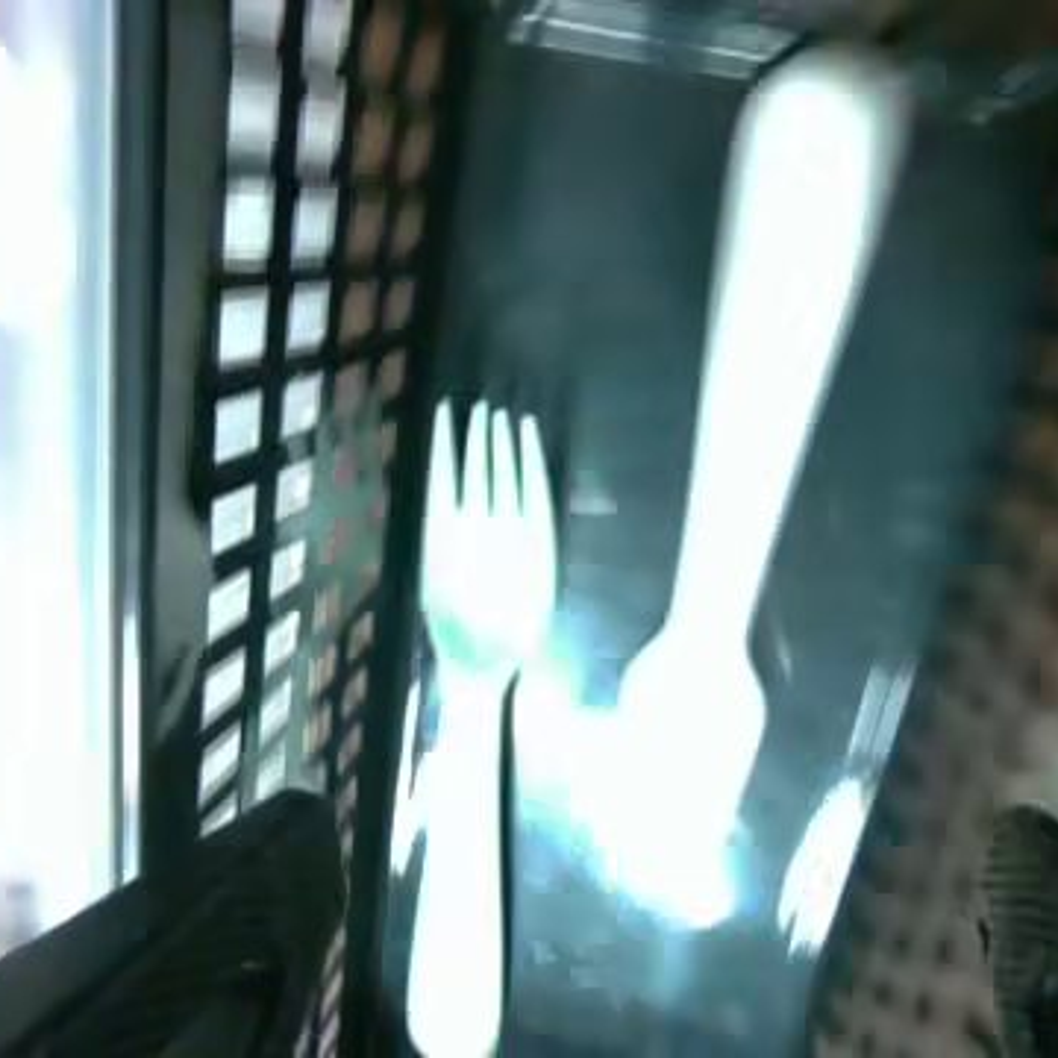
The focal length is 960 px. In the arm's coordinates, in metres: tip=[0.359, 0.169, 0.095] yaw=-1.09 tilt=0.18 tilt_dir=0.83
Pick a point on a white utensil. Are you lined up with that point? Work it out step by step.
White utensil: pixel (818, 145)
Where the gripper would land: (690, 566)
Gap right in the picture ≈ 0.023 m
Gap up in the picture ≈ 0.081 m
Picture right, in the arm's axes = (cos(yaw), sin(yaw)) = (cos(-1.09), sin(-1.09)) = (0.462, -0.887)
Picture up, in the arm's axes = (-sin(yaw), cos(yaw)) = (0.887, 0.462)
Move = gap right * picture right + gap up * picture up = 0.023 * (0.462, -0.887) + 0.081 * (0.887, 0.462) = (0.082, 0.017) m
Goal = tip + move = (0.359, 0.169) + (0.082, 0.017) = (0.441, 0.186) m
Distance to move = sqrt(0.082^2 + 0.017^2) = 0.084 m
Lined up (within 0.02 m)? 0.084 >= 0.02, so no
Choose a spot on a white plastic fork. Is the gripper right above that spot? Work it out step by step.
White plastic fork: pixel (492, 518)
Where the gripper would land: (690, 566)
Gap right in the picture ≈ -0.040 m
Gap up in the picture ≈ 0.010 m
Picture right, in the arm's axes = (cos(yaw), sin(yaw)) = (cos(-1.09), sin(-1.09)) = (0.462, -0.887)
Picture up, in the arm's axes = (-sin(yaw), cos(yaw)) = (0.887, 0.462)
Move = gap right * picture right + gap up * picture up = -0.040 * (0.462, -0.887) + 0.010 * (0.887, 0.462) = (-0.010, 0.040) m
Goal = tip + move = (0.359, 0.169) + (-0.010, 0.040) = (0.349, 0.209) m
Distance to move = sqrt((-0.010)^2 + 0.040^2) = 0.041 m
Lined up (within 0.02 m)? 0.041 >= 0.02, so no
